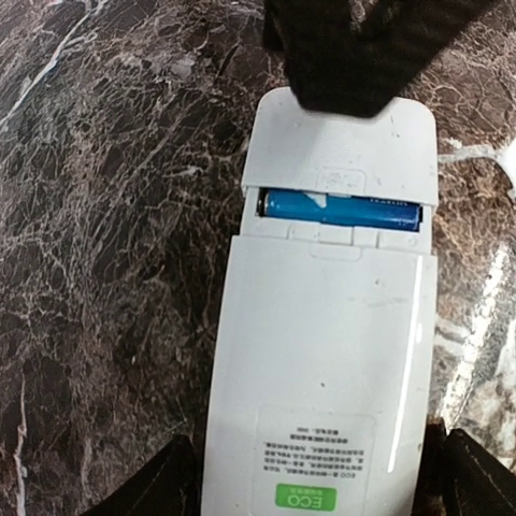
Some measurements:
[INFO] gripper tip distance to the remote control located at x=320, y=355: 32 millimetres
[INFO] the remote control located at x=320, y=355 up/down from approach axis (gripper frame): 31 millimetres up
